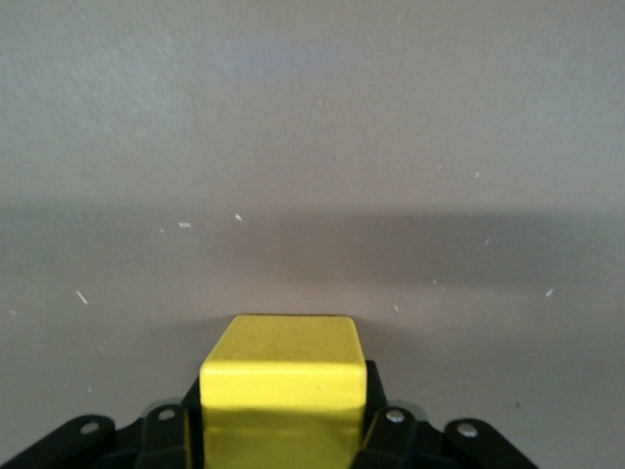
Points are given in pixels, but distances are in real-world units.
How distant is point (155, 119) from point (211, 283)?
0.066 m

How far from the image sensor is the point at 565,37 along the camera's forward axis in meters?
0.140

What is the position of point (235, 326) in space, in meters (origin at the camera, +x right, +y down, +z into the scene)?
(-0.029, 0.034, 0.148)

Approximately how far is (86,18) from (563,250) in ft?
0.658

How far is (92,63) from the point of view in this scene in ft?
0.474

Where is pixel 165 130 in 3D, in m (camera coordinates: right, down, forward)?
(-0.055, -0.039, 0.149)

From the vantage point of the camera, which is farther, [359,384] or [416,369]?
[416,369]

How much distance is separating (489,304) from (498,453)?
0.074 meters

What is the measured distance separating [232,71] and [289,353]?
3.99 inches

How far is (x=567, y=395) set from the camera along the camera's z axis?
168mm

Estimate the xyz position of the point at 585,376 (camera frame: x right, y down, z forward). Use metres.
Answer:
(0.118, 0.062, 0.166)

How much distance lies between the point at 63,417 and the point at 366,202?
0.162 m

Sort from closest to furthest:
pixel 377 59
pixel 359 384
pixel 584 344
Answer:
pixel 359 384 < pixel 377 59 < pixel 584 344

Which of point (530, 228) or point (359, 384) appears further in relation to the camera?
point (530, 228)

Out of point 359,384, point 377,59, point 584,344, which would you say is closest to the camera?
point 359,384

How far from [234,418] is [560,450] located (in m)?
0.152

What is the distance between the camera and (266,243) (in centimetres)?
15.6

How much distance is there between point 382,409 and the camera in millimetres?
116

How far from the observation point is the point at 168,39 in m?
0.142

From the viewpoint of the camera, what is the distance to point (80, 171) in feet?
0.498

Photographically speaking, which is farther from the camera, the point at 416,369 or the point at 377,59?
the point at 416,369

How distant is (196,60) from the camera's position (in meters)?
0.144

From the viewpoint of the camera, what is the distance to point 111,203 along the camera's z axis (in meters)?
0.154
